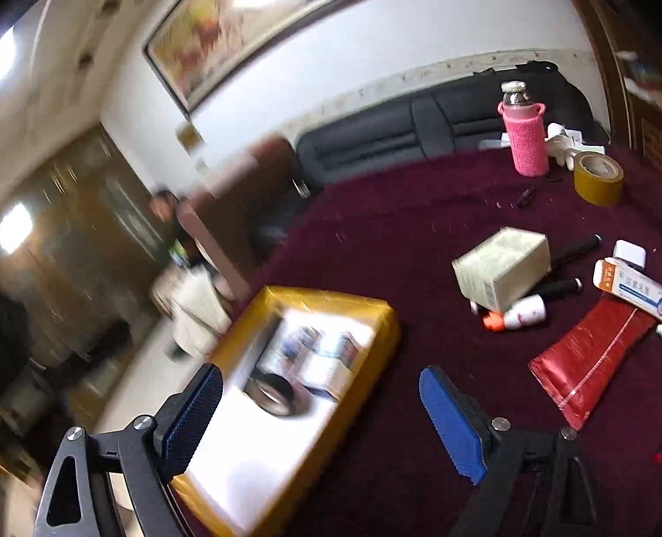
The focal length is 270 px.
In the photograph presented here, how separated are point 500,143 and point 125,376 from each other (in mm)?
3682

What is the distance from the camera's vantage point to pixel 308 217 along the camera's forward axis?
2.326 feet

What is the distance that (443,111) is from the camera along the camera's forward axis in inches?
45.33

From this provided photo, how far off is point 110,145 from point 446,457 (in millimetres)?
3810

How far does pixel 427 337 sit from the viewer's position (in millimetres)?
290

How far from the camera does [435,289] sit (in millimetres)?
336

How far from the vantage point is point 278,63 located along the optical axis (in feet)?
4.690

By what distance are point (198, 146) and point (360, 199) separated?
220.8 centimetres

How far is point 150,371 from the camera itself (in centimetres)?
202.8

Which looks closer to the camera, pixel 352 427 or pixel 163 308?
pixel 352 427

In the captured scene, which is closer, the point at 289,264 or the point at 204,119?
the point at 289,264

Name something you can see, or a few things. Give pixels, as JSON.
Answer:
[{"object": "framed painting", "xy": [237, 36]}]

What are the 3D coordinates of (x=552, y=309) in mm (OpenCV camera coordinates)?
(248, 39, 225)

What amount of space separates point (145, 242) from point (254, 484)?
127.20 inches

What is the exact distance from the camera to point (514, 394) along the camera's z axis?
19.0 centimetres

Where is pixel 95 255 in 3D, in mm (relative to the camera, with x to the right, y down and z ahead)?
(-2489, -205, 2083)

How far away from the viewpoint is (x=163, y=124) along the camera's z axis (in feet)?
6.624

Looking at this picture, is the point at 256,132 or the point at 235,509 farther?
the point at 256,132
